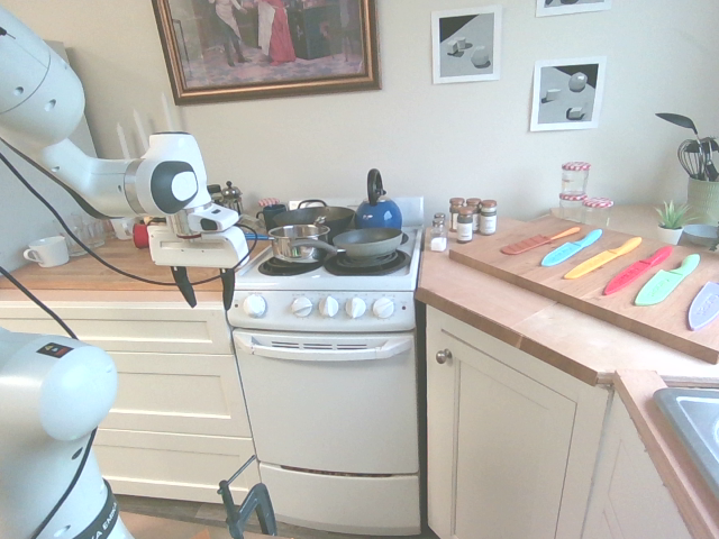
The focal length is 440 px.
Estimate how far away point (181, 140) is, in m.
0.754
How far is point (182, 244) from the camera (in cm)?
85.4
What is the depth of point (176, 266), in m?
0.887
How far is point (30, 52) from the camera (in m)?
0.451
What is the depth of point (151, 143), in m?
0.743
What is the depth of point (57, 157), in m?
0.624
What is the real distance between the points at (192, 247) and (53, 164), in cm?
27.4
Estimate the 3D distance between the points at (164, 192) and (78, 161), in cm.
13.1
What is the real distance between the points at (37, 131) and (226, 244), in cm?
36.0
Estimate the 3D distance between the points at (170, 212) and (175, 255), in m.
0.172
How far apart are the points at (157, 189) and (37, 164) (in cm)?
15.4
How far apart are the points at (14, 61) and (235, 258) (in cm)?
44.9
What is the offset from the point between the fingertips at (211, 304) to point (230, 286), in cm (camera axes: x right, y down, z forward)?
5.0, -3.9, -3.3
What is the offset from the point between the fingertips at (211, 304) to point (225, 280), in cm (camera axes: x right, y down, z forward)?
4.4, -5.3, -5.1
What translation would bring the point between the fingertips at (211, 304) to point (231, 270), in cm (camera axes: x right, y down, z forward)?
5.5, -7.3, -4.5
